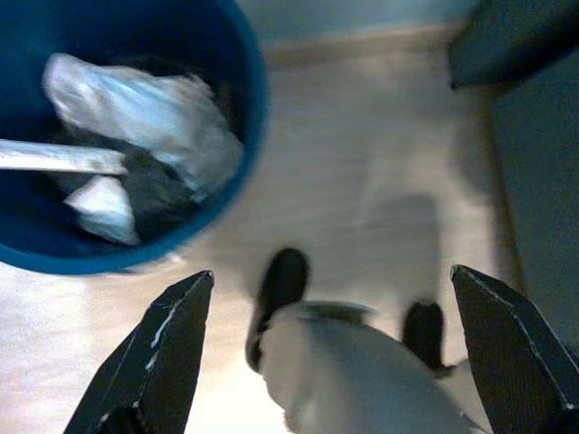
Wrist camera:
Please estimate how far the surface at x=153, y=207 lies from the surface at x=161, y=152. 68 mm
Relative to the camera, is the surface at x=239, y=310 nearer than the surface at x=153, y=207? no
Straight-line distance, the surface at x=239, y=310 to the surface at x=553, y=372? 596 mm
Which of the surface at x=553, y=372 and the surface at x=25, y=343 is at the front, depth-wise? the surface at x=553, y=372
Give me the range from the camera to the surface at x=184, y=158. 492 mm
Give me the range from the camera to the surface at x=153, y=172. 472 mm
What is the direct line distance between the surface at x=153, y=172 and the surface at x=184, y=158? 41 mm
Tell me how far into the scene the surface at x=161, y=152 sits, measured from the camera. 488 mm
